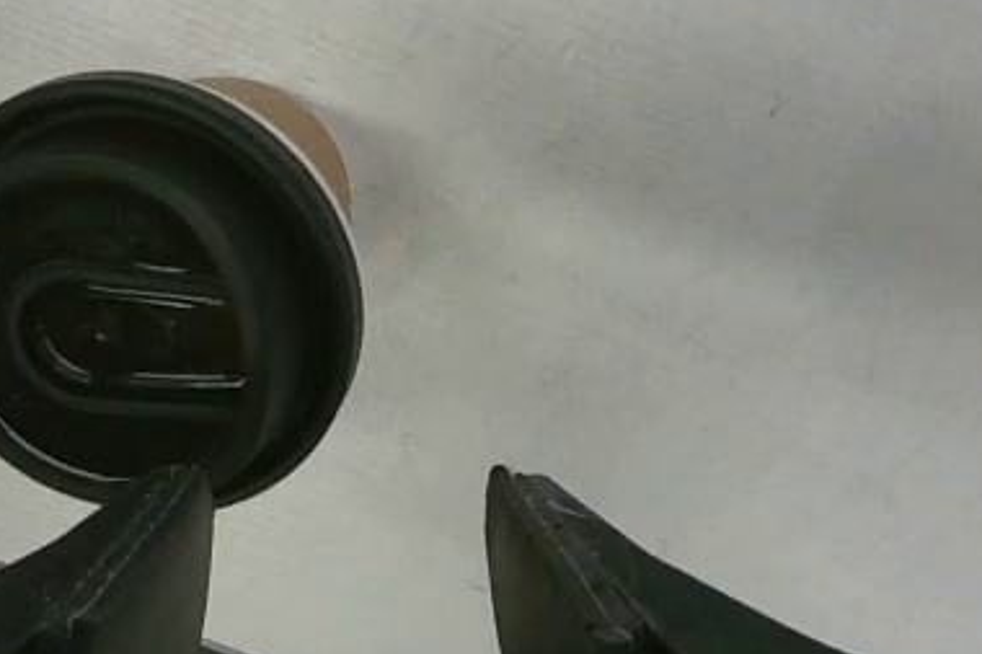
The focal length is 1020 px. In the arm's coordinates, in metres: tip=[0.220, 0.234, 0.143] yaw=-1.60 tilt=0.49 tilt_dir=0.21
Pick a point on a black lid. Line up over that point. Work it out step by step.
Black lid: pixel (135, 270)
Going straight down, the gripper lands at: (364, 316)
Gap right in the picture: about -0.038 m
Gap up in the picture: about 0.012 m
Picture right, in the arm's axes = (cos(yaw), sin(yaw)) = (cos(-1.60), sin(-1.60)) = (-0.029, -1.000)
Picture up, in the arm's axes = (-sin(yaw), cos(yaw)) = (1.000, -0.029)
Move = gap right * picture right + gap up * picture up = -0.038 * (-0.029, -1.000) + 0.012 * (1.000, -0.029) = (0.013, 0.038) m
Target = tip + move = (0.220, 0.234) + (0.013, 0.038) = (0.233, 0.272) m
Length of the move = sqrt(0.013^2 + 0.038^2) = 0.040 m
Lined up to begin with (within 0.02 m)? 0.040 >= 0.02, so no
